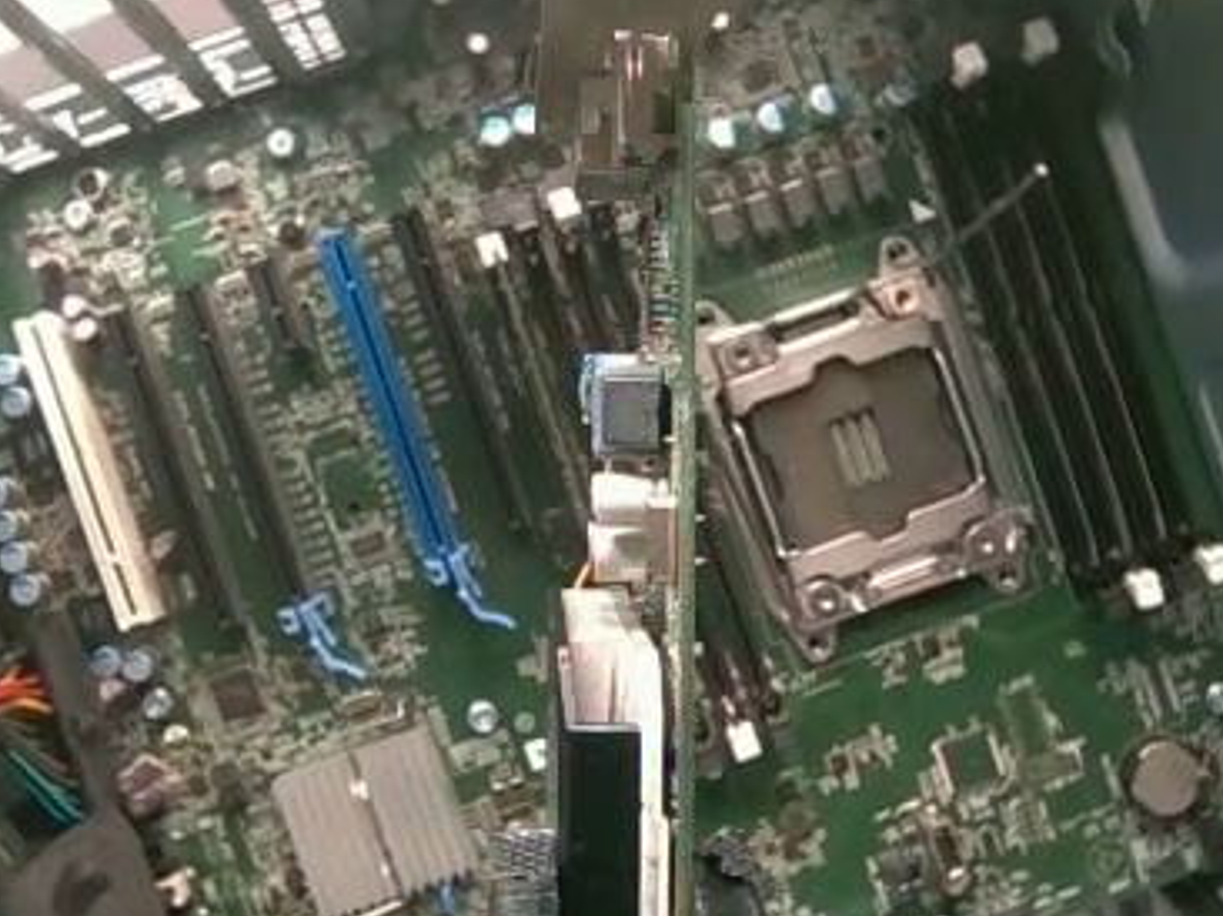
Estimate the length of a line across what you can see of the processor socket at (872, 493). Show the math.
Actual size ≈ 8.4 cm
Edges: (807, 304), (909, 598)
Apparent size = √((909 − 807)² + (598 − 304)²) = 311 px
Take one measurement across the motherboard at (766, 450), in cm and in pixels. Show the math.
Actual size ≈ 30.2 cm
Edges: (100, 701), (1145, 309)
Apparent size = √((1145 − 100)² + (701 − 309)²) = 1116 px
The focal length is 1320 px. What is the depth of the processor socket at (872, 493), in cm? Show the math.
Distance = focal length × actual size ÷ apparent size = 1320 × 8.4 ÷ 311 = 35.7 cm
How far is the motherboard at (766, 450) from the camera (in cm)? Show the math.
Distance = focal length × actual size ÷ apparent size = 1320 × 30.2 ÷ 1116 = 35.7 cm
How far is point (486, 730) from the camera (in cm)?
35.8
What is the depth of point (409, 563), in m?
0.358
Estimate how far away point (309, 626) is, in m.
0.343
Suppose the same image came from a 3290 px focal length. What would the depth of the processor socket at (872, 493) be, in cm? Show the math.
Distance = focal length × actual size ÷ apparent size = 3290 × 8.4 ÷ 311 = 88.9 cm
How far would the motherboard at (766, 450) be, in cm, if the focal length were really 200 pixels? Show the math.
Distance = focal length × actual size ÷ apparent size = 200 × 30.2 ÷ 1116 = 5.4 cm
